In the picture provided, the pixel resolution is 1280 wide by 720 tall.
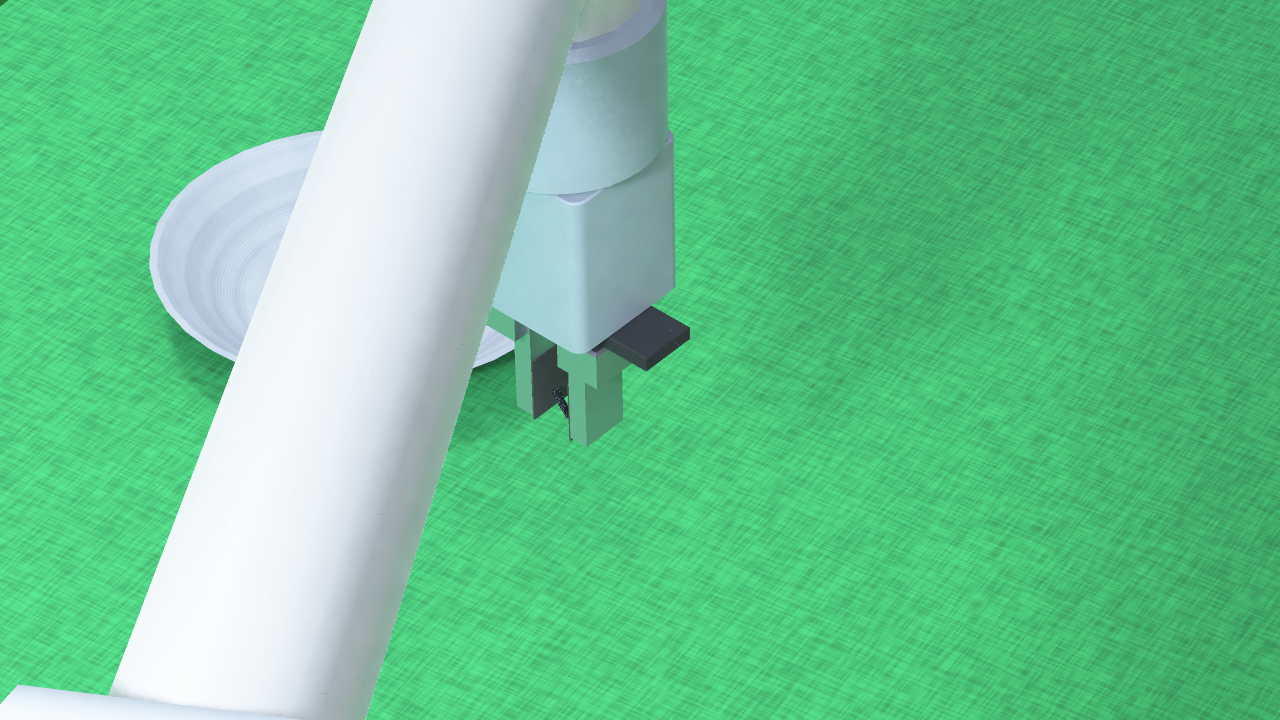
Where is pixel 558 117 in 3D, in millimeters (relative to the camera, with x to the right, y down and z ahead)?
(-25, -74, 1451)

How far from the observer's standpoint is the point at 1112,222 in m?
1.921

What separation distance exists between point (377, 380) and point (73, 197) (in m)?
0.826

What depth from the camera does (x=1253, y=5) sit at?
2.046 m

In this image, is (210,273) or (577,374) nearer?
(577,374)

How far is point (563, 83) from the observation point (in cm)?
144.2

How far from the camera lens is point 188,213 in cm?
187.5

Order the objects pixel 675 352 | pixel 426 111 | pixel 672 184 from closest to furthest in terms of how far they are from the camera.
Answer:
pixel 426 111
pixel 672 184
pixel 675 352

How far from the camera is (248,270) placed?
1.875 m

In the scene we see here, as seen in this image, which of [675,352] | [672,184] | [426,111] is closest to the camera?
[426,111]

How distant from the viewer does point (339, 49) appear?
2005 millimetres

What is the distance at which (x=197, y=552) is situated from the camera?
1055 mm

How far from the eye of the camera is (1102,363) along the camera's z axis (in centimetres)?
184.8

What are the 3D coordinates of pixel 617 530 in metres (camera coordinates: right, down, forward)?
(-0.008, 0.063, 1.763)

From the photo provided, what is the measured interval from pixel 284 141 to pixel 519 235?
426 millimetres

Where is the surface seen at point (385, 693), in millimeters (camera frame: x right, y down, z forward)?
(-91, 119, 1689)

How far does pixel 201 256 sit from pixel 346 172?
2.244ft

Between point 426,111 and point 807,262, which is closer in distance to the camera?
point 426,111

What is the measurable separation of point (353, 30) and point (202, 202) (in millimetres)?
163

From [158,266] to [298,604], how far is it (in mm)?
817

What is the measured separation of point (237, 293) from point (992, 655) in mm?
349

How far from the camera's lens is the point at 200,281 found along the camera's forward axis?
1.854m
